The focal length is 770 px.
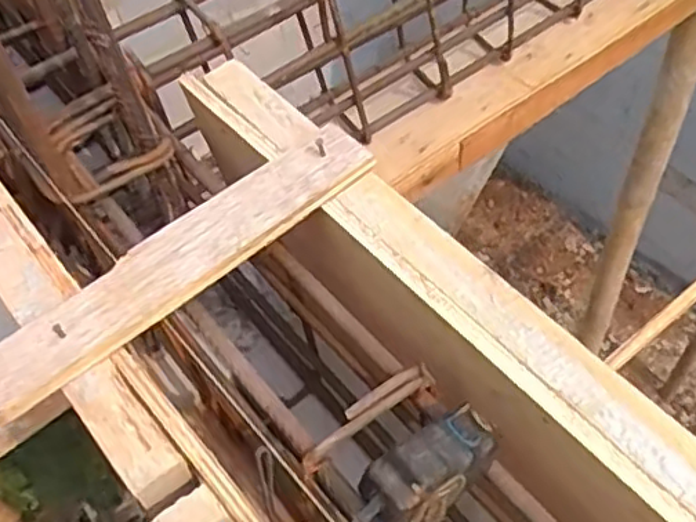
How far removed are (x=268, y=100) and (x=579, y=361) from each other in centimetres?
31.8

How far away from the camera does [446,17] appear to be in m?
1.050

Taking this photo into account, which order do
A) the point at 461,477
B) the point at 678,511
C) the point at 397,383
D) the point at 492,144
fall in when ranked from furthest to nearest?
the point at 492,144 → the point at 397,383 → the point at 461,477 → the point at 678,511

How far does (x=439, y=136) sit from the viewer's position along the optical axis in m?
0.974

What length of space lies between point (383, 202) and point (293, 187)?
0.064 metres

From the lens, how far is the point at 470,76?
1.014m

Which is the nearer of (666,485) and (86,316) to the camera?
(666,485)

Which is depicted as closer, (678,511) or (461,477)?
(678,511)

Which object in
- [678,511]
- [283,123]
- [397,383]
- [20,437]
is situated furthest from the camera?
[20,437]

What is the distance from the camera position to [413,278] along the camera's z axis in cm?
50.2

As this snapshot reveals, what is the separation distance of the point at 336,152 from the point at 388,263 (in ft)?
0.321

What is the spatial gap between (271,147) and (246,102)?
2.38 inches

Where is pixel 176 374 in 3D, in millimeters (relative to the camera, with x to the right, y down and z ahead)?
(-182, 121, 818)

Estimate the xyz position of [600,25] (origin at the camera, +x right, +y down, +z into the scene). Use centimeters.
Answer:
(35.3, -33.0, 107.0)

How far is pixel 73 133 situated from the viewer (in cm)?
69.4

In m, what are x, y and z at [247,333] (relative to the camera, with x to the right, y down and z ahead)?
(-0.108, 0.079, 0.836)

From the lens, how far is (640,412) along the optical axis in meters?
0.433

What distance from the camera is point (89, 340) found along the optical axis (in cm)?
48.5

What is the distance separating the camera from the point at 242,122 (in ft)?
1.985

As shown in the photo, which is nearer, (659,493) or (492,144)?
(659,493)

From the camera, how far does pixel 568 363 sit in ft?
1.485

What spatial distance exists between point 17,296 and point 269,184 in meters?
0.186

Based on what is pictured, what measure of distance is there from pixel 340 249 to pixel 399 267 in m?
0.061
